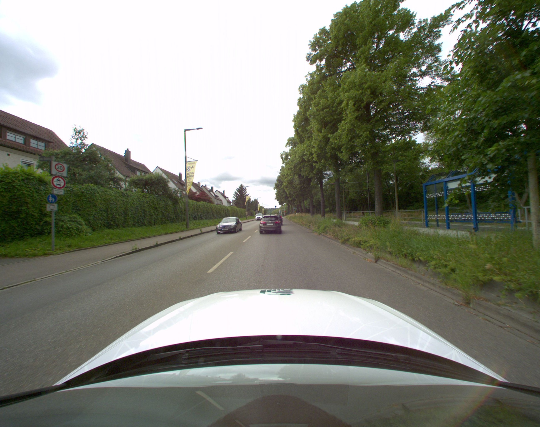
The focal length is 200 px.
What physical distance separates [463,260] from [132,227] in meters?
19.2

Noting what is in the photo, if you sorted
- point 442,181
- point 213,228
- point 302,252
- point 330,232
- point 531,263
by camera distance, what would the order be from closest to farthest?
point 531,263 < point 302,252 < point 442,181 < point 330,232 < point 213,228

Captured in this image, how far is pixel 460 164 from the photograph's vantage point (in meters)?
4.34

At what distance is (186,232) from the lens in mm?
20142

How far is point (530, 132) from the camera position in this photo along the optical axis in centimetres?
386

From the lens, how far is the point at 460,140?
4.44 m

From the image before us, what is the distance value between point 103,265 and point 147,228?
1070 cm

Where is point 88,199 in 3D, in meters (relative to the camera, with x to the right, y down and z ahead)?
(-11.46, -0.76, 12.49)

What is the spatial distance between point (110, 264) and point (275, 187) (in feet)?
149

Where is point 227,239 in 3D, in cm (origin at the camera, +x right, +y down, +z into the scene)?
(-309, 176, 1348)

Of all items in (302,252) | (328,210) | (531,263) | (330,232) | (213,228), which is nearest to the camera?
(531,263)

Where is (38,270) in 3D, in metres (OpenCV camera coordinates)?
(-7.60, 1.86, 6.53)

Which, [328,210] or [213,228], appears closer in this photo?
[213,228]

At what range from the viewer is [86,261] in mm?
7816

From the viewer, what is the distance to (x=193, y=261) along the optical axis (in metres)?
7.14

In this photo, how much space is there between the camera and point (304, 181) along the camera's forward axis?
28.6m

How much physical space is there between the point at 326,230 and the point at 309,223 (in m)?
8.01

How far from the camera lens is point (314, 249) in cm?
878

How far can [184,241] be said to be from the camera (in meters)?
13.9

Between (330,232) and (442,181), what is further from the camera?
(330,232)

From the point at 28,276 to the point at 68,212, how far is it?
24.2 feet

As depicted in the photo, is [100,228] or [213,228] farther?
[213,228]

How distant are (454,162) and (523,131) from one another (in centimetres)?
116
